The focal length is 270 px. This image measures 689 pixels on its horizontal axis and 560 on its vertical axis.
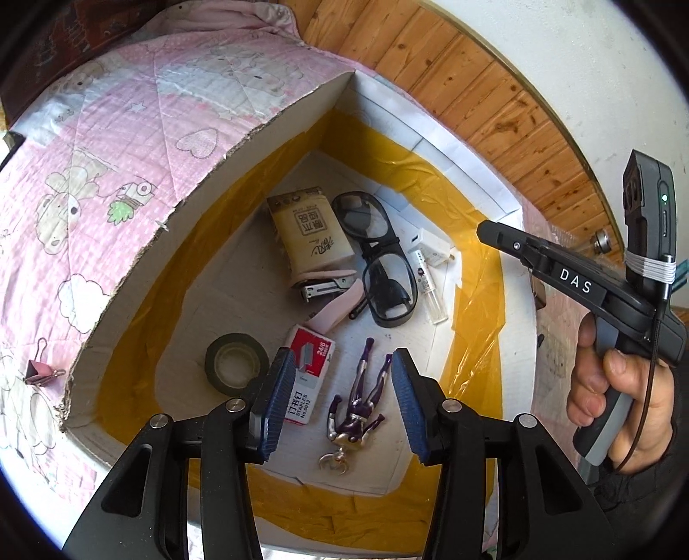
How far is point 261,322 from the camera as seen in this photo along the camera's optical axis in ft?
0.665

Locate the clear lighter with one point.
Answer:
(427, 285)

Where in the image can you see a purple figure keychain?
(359, 402)

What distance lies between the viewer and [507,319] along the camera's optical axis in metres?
0.196

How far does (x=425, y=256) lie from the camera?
292 mm

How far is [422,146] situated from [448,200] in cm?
7.0

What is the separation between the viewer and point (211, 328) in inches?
7.22

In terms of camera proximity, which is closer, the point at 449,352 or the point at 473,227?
the point at 449,352

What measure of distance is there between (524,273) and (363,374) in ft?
0.555

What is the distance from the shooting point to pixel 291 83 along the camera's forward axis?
327 mm

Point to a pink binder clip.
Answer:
(38, 371)

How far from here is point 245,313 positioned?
0.654 feet

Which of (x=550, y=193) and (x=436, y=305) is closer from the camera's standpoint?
(x=436, y=305)

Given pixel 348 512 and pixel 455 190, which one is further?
pixel 455 190

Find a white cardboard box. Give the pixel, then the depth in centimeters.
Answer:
(202, 190), 9.2 centimeters

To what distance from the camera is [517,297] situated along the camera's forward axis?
19.5 cm

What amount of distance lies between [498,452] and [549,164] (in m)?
0.732

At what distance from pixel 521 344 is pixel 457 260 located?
15.7 cm

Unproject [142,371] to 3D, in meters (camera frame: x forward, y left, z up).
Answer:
(0.115, 0.113, -0.049)

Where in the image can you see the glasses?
(379, 259)

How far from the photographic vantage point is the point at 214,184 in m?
0.102

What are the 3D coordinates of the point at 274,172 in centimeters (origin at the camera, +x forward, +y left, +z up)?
(19.2, 5.3, 8.9)
